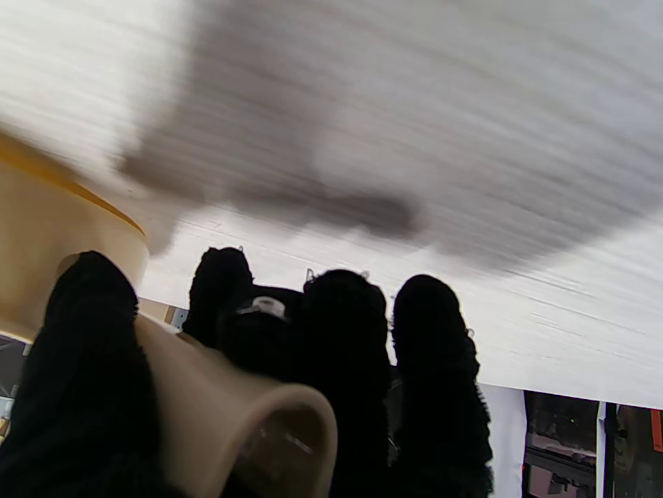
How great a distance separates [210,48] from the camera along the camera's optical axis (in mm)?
61

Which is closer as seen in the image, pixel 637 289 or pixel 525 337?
pixel 637 289

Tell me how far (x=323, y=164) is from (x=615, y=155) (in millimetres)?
53

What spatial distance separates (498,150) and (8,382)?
839 millimetres

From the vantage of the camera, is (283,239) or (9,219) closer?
(9,219)

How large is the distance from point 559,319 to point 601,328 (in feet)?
0.056

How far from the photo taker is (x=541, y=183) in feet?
0.259

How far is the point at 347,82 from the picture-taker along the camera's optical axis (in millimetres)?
63

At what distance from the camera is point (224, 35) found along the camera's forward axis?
5.8 centimetres

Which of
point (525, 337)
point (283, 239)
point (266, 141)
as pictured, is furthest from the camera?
point (525, 337)

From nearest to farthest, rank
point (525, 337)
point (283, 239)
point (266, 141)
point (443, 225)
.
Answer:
point (266, 141) → point (443, 225) → point (283, 239) → point (525, 337)

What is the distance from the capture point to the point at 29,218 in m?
0.103

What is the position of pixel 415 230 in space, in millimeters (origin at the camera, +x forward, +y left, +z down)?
(114, -24, -5)

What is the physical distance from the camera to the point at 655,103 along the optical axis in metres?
0.056

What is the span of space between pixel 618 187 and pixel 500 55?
4.0 cm

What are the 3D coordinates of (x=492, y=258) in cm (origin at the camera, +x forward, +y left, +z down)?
(12.1, -4.8, 0.3)

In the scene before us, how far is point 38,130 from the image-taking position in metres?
0.102

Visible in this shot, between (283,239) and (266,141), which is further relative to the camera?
(283,239)

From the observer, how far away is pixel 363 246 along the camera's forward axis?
0.137m

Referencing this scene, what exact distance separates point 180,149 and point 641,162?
0.095m

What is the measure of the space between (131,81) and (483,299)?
148 mm

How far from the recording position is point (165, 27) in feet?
0.192

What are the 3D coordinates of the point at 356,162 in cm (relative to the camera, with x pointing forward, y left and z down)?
(8.5, -0.5, -1.9)
